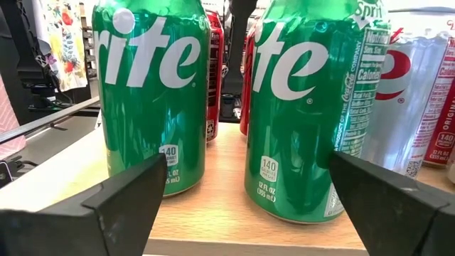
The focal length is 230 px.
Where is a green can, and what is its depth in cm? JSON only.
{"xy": [321, 38], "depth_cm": 10.0}
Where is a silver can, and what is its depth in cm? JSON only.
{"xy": [417, 77], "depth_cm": 13.8}
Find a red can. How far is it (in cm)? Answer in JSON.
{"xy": [215, 86], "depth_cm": 19.6}
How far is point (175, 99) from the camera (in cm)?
12.9
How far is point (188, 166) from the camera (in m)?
0.15
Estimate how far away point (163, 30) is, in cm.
11.4
